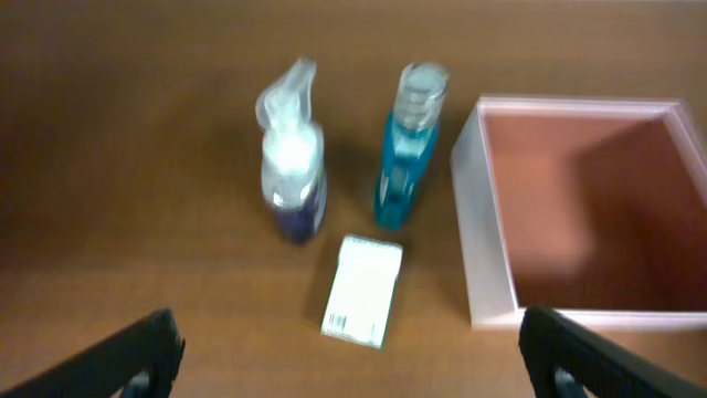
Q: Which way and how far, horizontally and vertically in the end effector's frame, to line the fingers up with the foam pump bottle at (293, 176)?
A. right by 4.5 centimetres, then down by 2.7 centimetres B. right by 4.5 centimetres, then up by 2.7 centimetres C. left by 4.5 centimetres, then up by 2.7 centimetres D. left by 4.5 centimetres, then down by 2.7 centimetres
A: D
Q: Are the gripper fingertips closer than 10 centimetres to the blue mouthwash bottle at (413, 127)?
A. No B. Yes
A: A
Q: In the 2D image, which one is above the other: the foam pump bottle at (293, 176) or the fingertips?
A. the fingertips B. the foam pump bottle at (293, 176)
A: B
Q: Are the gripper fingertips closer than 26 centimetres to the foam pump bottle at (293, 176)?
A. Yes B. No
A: A
